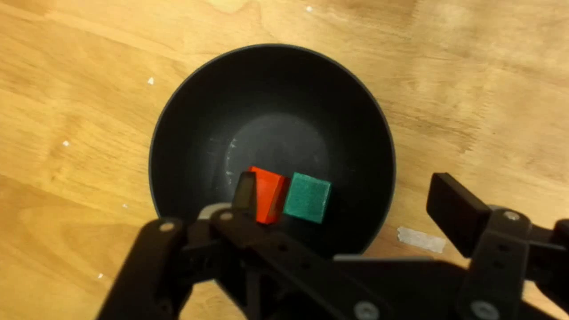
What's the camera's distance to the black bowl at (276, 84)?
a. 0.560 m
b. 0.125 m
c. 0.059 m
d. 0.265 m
d
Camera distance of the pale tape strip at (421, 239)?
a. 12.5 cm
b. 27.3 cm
b
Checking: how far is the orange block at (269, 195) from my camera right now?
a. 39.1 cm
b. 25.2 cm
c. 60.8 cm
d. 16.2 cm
b
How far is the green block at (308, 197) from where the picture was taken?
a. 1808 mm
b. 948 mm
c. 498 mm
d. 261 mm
d
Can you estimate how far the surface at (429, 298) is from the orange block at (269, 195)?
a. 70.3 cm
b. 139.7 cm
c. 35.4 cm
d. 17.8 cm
d
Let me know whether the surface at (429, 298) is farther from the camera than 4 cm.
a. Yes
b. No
a
